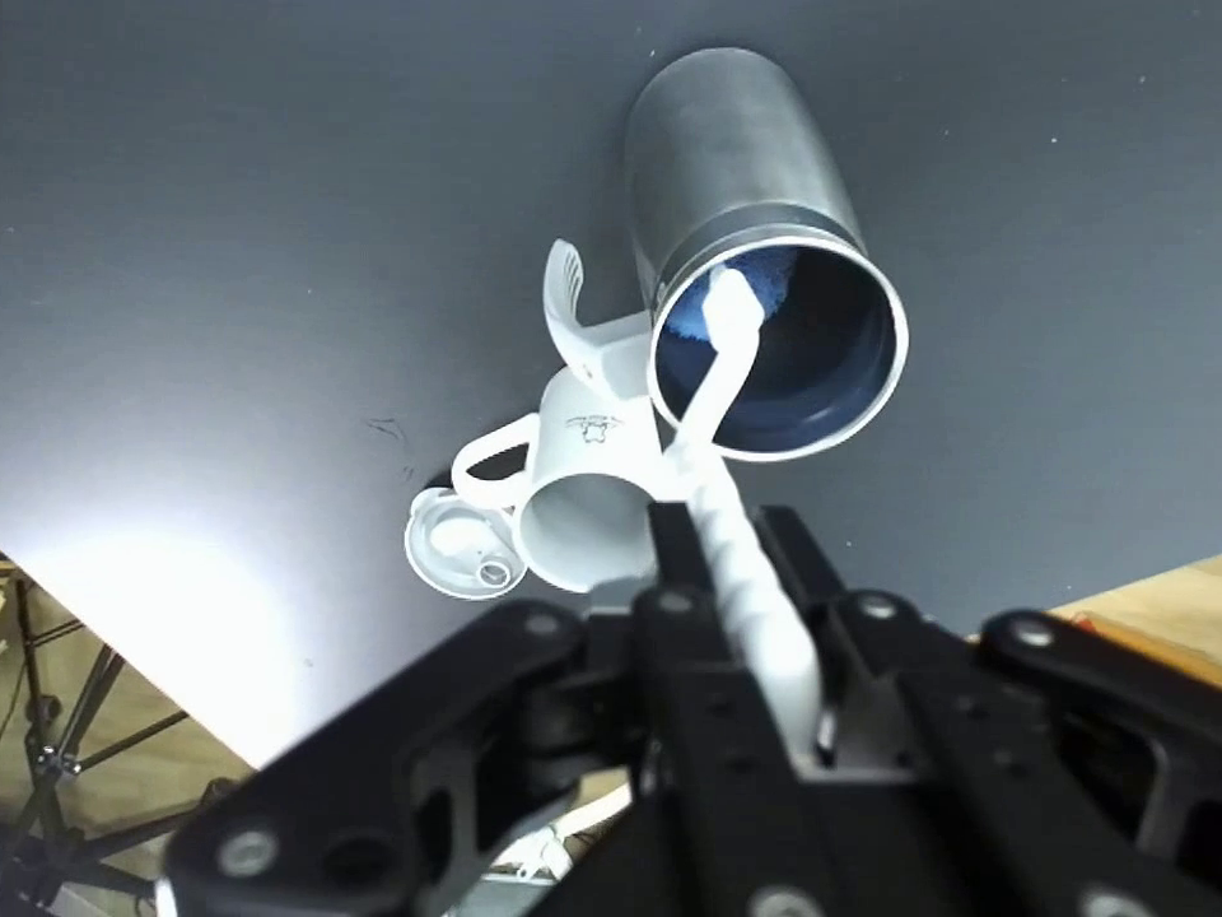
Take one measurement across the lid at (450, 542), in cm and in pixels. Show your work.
Real size: about 9.0 cm
Edges: (406, 525), (524, 572)
Size in pixels = sqrt((524 - 406)^2 + (572 - 525)^2) = 127 px
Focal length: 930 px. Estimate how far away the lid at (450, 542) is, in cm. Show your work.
Distance from the camera = focal length * real size / size in pixels = 930 * 9.0 / 127 = 65.9 cm
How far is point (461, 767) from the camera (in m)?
0.100
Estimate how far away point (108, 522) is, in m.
0.681
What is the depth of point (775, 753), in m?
0.091
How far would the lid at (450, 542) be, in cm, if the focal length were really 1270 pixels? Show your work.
Distance from the camera = focal length * real size / size in pixels = 1270 * 9.0 / 127 = 90.0 cm
